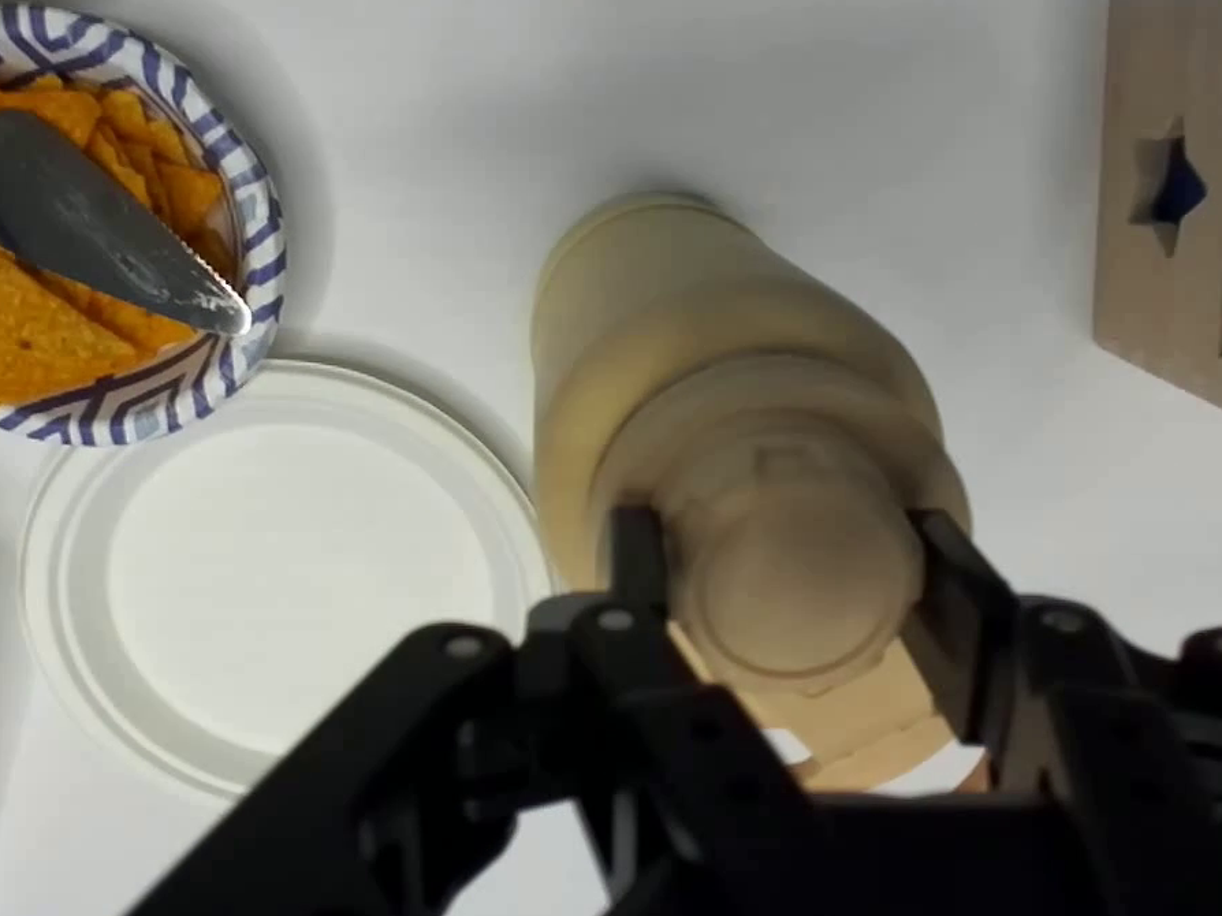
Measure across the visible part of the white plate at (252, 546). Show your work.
True span: about 21.5 cm
Edges: (48, 680), (480, 441)
Apparent span = sqrt((480 - 48)^2 + (680 - 441)^2) = 494 px
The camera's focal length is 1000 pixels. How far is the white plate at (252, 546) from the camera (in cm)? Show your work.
Depth = focal length * true span / apparent span = 1000 * 21.5 / 494 = 43.5 cm
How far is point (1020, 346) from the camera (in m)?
0.407
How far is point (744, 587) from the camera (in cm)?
15.4
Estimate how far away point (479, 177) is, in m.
0.376
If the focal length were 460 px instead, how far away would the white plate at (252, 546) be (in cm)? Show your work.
Depth = focal length * true span / apparent span = 460 * 21.5 / 494 = 20.0 cm
